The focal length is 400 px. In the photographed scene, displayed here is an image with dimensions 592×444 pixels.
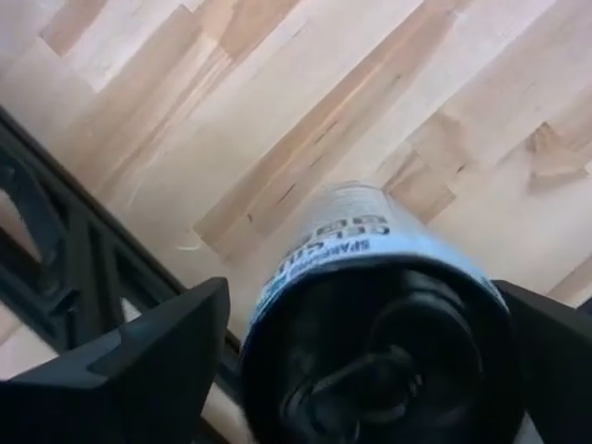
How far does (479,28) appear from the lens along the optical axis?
20.0cm

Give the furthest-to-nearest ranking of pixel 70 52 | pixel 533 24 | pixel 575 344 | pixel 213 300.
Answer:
pixel 70 52 > pixel 533 24 > pixel 213 300 > pixel 575 344

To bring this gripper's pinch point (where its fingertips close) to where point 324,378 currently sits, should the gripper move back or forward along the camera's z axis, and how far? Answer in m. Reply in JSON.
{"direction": "back", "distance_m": 0.033}

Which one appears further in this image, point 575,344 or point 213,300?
point 213,300

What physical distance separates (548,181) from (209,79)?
19.3 centimetres

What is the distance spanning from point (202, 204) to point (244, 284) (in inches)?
2.08

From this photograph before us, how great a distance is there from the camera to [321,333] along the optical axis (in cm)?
7.7

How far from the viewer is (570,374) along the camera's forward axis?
7.2cm

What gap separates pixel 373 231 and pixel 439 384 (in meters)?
0.03

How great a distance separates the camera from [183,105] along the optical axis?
22.2cm

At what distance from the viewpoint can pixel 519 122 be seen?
0.677 ft

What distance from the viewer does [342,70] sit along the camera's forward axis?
0.21 meters

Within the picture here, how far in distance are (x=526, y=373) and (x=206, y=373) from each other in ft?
0.23

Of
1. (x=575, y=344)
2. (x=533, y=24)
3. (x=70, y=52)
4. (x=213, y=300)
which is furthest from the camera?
(x=70, y=52)

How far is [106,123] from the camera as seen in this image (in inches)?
9.00

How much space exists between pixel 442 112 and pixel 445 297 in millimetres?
163

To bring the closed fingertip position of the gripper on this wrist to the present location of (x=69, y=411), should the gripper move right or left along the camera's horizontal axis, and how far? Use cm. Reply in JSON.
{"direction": "left", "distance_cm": 4.5}

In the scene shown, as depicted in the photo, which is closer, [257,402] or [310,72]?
[257,402]

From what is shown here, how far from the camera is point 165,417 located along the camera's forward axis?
7.4 centimetres

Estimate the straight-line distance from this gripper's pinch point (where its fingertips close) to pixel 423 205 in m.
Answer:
0.13

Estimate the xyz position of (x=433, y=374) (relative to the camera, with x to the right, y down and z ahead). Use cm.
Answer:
(2.6, 2.9, 7.4)

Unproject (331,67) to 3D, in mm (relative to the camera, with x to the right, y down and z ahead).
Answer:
(19, -82, 211)

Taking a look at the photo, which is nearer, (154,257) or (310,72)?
(310,72)

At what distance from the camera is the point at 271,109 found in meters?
0.22

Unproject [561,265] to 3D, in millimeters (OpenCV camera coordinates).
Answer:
(153, 25, 219)

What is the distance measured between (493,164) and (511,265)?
6.0 cm

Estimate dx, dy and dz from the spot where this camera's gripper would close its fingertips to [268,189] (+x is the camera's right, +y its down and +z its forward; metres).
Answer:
(-0.032, -0.038, 0.119)
